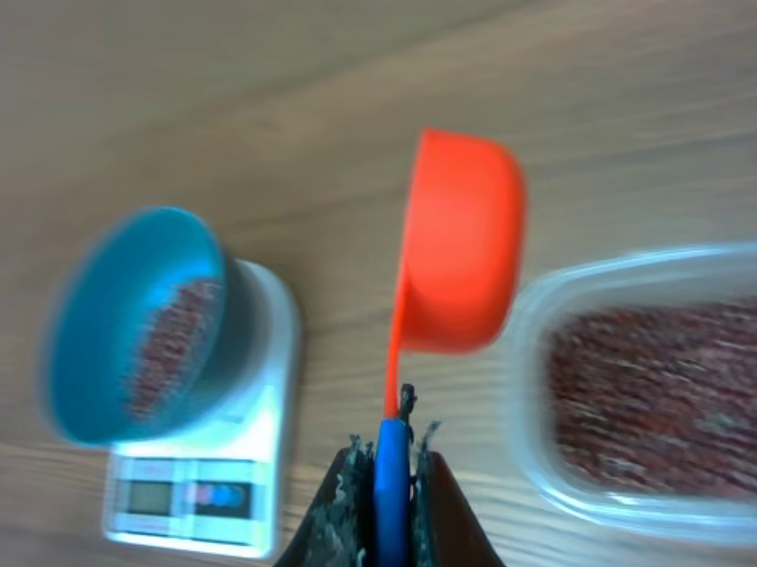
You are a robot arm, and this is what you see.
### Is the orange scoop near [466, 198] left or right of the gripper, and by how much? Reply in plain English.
It's 1.4 cm right.

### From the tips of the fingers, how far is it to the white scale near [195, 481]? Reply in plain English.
Around 34.5 cm, I'd say.

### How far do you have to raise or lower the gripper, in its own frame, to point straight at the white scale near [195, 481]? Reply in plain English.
The gripper should go 21.8 cm down.

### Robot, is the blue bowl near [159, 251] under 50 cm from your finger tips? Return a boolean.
true

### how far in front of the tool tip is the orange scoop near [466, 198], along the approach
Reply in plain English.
That'd be 5.2 cm.

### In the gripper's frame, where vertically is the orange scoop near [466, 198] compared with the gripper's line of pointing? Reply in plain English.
It's 3.8 cm up.

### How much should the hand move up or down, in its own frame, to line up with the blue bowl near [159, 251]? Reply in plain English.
The gripper should go 7.5 cm down.

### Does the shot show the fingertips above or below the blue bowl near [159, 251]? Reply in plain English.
The fingertips appear below the blue bowl near [159, 251] in the shot.

